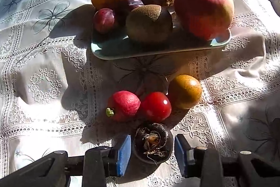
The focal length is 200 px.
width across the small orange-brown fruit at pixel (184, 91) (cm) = 4
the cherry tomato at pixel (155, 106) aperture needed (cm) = 3
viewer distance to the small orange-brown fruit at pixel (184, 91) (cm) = 21
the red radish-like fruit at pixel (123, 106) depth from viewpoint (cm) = 21
